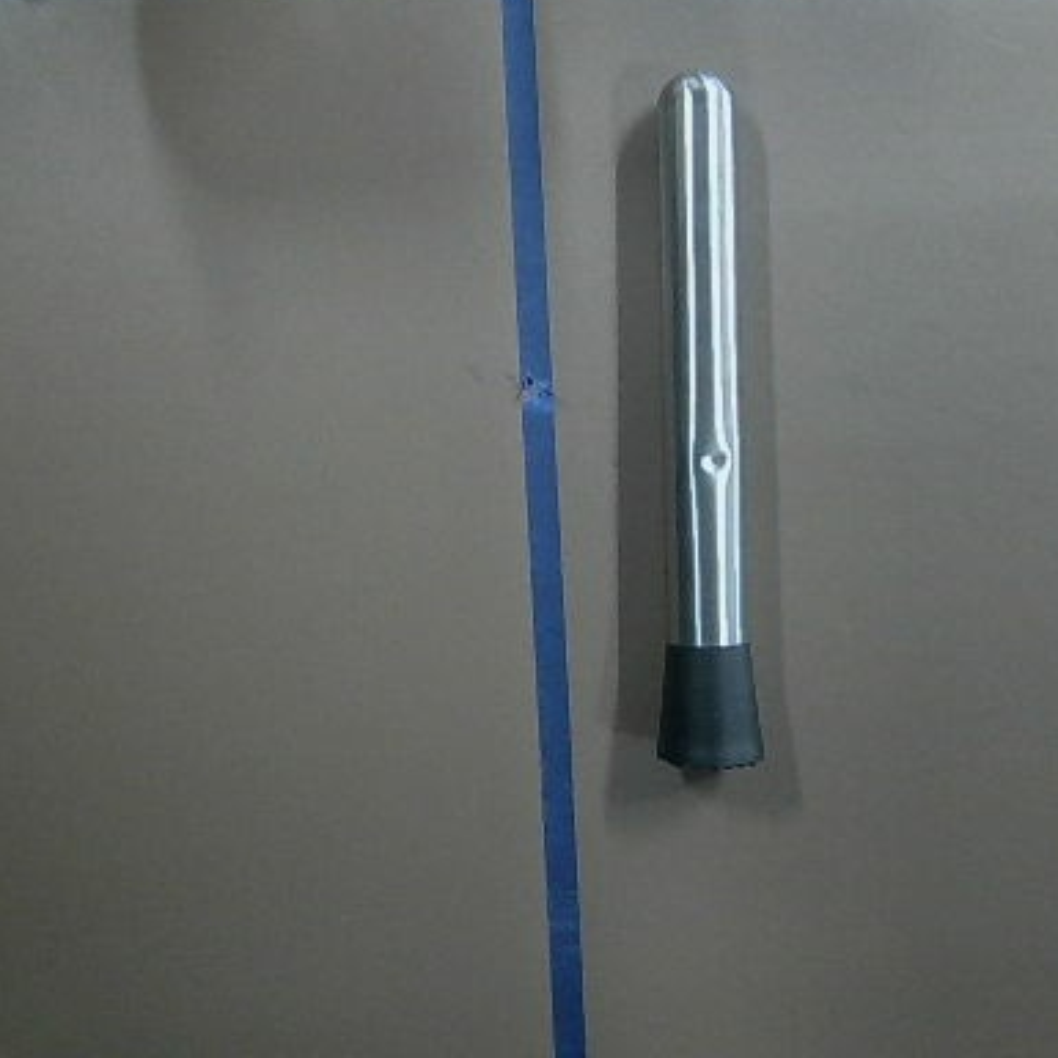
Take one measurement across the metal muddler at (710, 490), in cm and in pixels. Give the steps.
Actual span ≈ 20.5 cm
Edges: (710, 75), (710, 768)
Span in pixels = 768 − 75 = 693 px
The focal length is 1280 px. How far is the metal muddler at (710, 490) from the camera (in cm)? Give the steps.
Distance = focal length × actual span / span in pixels = 1280 × 20.5 / 693 = 37.9 cm
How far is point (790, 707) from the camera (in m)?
0.400
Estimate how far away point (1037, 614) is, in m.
0.406
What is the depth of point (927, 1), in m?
0.405
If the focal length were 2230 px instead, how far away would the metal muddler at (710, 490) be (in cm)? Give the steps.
Distance = focal length × actual span / span in pixels = 2230 × 20.5 / 693 = 66.0 cm
